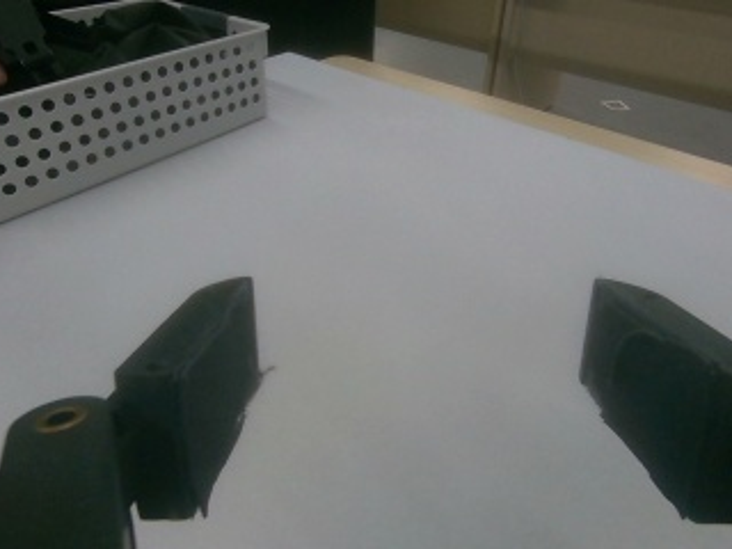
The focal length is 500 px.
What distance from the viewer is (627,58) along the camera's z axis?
1.528 meters

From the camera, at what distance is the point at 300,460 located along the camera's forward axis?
22.2 centimetres

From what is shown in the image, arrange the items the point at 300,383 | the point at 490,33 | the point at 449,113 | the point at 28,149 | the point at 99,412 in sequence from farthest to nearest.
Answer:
the point at 490,33 > the point at 449,113 > the point at 28,149 > the point at 300,383 > the point at 99,412

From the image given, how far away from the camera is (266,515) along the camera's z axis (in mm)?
203

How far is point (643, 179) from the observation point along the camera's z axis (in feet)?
1.354

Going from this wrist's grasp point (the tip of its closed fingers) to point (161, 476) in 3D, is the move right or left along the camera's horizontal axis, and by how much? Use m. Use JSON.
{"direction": "left", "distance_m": 0.038}

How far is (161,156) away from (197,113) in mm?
50

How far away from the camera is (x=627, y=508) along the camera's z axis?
0.205m

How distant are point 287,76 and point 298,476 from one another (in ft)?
1.620

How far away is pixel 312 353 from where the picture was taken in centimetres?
26.9

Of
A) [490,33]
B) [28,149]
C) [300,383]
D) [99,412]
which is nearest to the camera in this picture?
[99,412]

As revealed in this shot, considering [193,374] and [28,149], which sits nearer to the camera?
[193,374]

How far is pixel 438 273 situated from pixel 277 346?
0.113 metres

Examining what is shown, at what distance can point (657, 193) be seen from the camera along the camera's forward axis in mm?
396

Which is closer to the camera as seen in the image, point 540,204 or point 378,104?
point 540,204

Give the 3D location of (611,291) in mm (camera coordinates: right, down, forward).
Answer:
(44, 3, 88)

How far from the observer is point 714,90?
1.419 metres

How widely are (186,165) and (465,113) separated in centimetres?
28.0

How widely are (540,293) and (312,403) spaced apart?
0.156m

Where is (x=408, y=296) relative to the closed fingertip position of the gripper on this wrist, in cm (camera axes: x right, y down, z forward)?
(1.5, 0.7, 19.1)

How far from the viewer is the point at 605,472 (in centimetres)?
21.7

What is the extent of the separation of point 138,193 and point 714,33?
1.618m

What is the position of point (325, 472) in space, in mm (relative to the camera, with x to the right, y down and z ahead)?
(-17, 86, 217)

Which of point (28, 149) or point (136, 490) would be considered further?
point (28, 149)

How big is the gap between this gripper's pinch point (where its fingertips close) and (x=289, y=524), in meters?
0.136

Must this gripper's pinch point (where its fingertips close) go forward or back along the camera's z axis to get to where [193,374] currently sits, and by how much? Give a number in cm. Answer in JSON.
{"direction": "back", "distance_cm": 4.5}

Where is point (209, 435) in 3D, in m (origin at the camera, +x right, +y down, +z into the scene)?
(-0.023, 0.024, 0.073)
